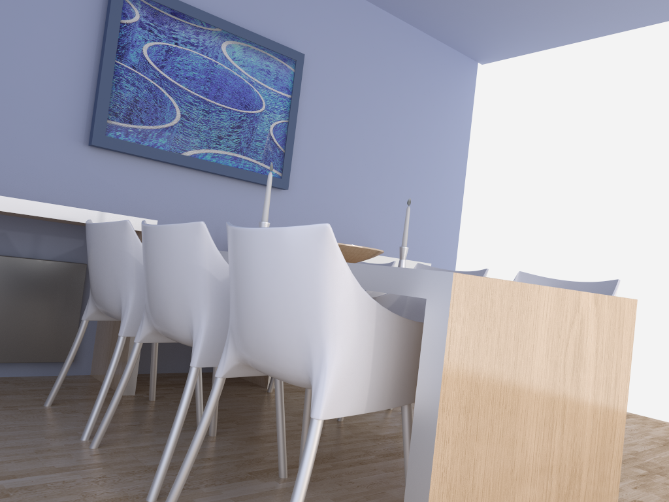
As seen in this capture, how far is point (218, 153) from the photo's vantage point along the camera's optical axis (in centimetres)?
343

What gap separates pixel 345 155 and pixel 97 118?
69.9 inches

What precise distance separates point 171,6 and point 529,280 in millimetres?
2385

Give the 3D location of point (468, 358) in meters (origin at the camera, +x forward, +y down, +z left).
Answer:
(1.34, 0.25, -0.31)

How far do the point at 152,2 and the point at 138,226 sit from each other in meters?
1.29

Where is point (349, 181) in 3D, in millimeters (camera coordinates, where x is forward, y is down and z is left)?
(4210, -506, -107)

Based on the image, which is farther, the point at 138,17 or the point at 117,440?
the point at 138,17

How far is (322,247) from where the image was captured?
4.18 ft

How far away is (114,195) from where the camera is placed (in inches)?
123

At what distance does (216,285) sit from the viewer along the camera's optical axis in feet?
5.69

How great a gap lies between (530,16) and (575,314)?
3.21 meters

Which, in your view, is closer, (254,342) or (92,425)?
(254,342)

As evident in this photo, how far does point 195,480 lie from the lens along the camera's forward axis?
1794 millimetres

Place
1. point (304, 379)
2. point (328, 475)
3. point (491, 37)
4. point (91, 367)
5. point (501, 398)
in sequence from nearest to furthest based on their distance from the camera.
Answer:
point (304, 379)
point (501, 398)
point (328, 475)
point (91, 367)
point (491, 37)

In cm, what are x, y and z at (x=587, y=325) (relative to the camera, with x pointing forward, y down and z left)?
(172, 22, -75)

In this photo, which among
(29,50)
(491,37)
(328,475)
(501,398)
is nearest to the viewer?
(501,398)

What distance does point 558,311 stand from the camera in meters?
1.61

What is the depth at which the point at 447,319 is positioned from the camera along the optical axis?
4.23 ft

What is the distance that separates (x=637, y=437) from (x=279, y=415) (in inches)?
88.4

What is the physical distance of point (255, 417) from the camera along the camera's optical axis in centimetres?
262

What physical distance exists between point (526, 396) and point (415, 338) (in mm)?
340

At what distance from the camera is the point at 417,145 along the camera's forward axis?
4670 mm

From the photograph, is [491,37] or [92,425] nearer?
[92,425]
